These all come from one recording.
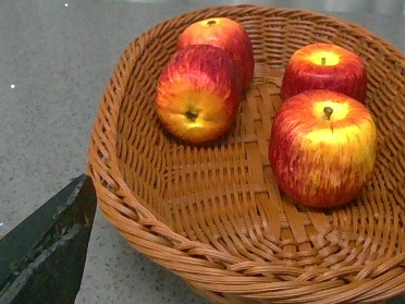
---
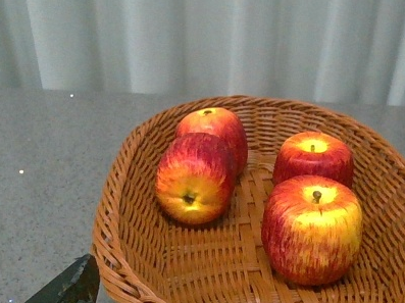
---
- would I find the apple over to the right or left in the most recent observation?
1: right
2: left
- 1
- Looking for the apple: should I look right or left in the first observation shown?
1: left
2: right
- 2
